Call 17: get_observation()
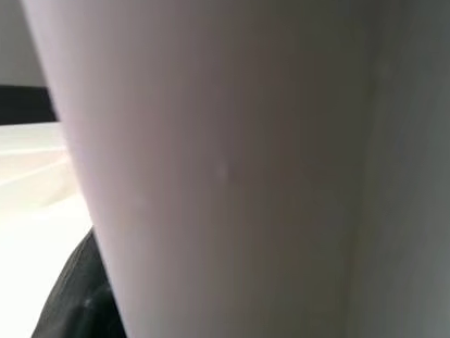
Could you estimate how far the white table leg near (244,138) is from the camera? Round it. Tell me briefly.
The depth is 2 inches.
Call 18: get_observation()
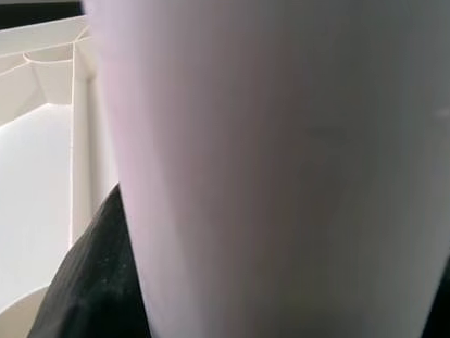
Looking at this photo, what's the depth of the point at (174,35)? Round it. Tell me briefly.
Roughly 2 inches.
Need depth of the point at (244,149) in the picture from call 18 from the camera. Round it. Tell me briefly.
About 2 inches from the camera.
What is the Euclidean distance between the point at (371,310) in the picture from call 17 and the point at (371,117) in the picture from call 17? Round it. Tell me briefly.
It's about 1 inch.
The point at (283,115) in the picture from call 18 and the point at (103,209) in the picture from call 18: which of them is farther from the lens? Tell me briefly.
The point at (103,209) in the picture from call 18 is farther.
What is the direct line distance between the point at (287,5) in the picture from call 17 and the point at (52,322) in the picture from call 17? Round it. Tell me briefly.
roughly 2 inches
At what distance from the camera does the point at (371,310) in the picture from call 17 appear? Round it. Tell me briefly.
2 inches.
